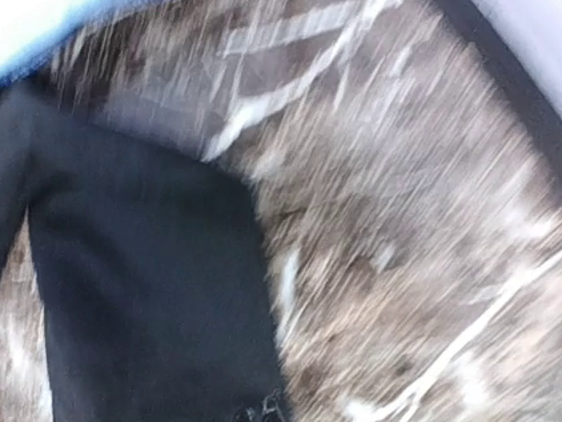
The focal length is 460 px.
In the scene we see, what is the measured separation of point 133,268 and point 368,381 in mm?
128

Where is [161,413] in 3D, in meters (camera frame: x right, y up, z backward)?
(-0.054, -0.095, -0.193)

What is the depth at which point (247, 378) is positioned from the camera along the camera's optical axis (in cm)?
21.3

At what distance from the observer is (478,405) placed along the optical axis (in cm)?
20.2

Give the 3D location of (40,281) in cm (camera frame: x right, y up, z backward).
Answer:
(-12.3, -3.7, -21.1)

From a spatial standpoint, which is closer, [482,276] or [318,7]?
[482,276]

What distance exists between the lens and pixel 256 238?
0.745ft

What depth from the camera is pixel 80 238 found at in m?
0.219

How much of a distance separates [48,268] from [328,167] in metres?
0.154

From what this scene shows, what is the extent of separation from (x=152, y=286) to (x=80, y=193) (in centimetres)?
6.2

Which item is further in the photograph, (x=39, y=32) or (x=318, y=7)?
(x=318, y=7)

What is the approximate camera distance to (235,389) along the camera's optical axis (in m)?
0.210

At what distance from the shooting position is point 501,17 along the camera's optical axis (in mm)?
236

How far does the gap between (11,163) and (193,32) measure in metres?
0.129

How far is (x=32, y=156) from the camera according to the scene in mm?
204

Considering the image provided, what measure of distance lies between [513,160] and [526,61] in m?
0.062

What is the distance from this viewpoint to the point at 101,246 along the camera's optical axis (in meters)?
0.219

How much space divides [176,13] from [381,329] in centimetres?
21.5

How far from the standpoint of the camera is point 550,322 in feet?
0.674

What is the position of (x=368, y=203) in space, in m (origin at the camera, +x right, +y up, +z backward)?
(0.044, 0.004, -0.226)

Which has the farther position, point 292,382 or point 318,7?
point 318,7
